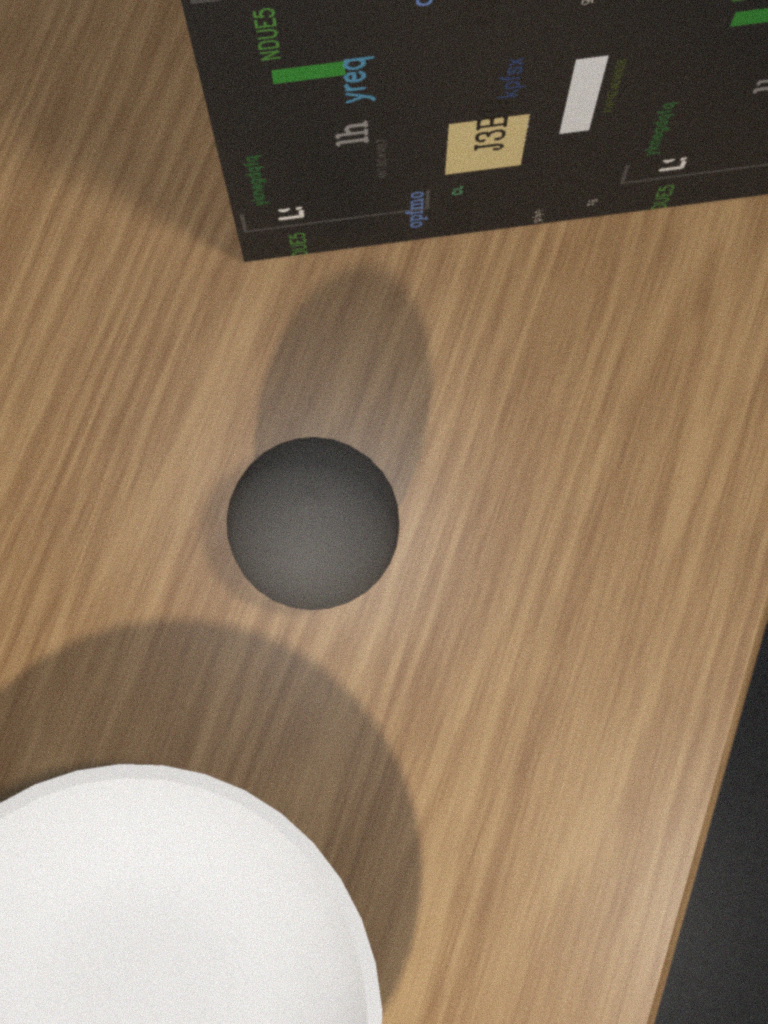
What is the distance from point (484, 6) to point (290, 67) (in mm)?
40

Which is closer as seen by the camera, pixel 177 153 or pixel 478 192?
pixel 478 192

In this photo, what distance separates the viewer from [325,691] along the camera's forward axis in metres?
0.33

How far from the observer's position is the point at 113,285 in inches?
14.20

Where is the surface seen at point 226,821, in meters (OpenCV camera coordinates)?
(-0.035, 0.068, 0.309)

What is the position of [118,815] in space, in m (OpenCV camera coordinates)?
(-0.059, 0.068, 0.313)

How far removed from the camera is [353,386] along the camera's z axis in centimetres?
35.4

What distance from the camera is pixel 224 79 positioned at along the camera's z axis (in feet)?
0.92

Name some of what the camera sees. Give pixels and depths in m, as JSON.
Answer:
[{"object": "ball", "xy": [313, 523], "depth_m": 0.304}]

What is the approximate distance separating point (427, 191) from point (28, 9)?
130 mm

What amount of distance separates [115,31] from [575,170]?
0.13 metres

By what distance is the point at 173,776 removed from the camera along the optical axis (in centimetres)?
30.4

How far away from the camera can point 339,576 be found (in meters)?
0.31

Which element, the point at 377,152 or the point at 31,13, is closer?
the point at 377,152

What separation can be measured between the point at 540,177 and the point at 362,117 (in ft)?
0.19

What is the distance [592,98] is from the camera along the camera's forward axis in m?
0.31

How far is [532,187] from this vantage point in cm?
34.3
